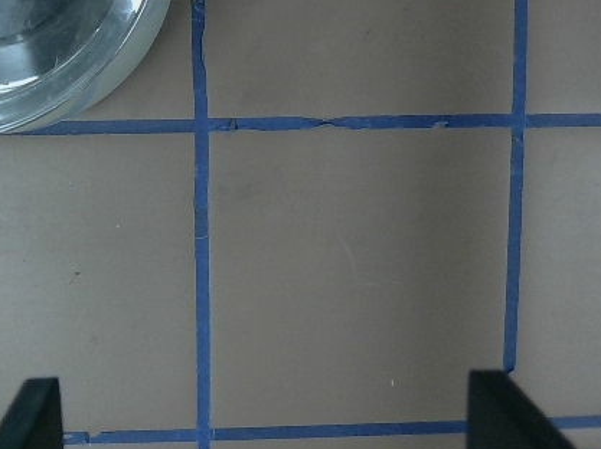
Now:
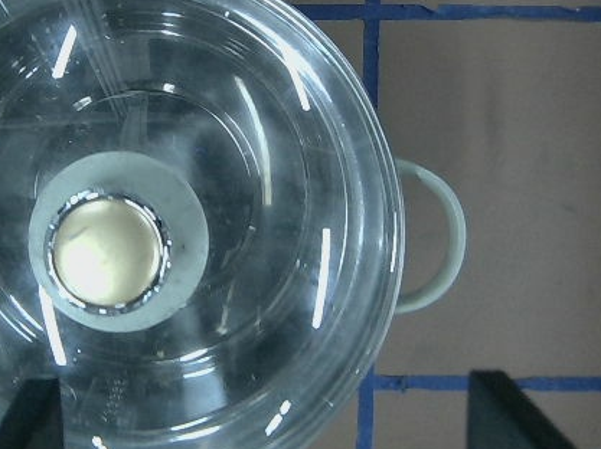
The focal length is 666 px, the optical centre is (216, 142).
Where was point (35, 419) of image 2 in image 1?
on the gripper
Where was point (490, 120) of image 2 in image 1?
out of view
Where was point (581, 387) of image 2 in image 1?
[390, 125]
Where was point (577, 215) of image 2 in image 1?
out of view
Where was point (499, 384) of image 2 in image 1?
on the gripper
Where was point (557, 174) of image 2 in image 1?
out of view
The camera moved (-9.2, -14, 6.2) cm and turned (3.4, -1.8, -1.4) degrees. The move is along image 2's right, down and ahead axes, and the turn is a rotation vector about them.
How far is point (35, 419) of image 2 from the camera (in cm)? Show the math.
Match in image 1: it moves with the camera, so can't triangulate
Estimated depth ≈ 12.6 cm
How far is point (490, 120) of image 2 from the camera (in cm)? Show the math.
Match in image 1: out of view, so can't triangulate
Estimated depth ≈ 42.4 cm
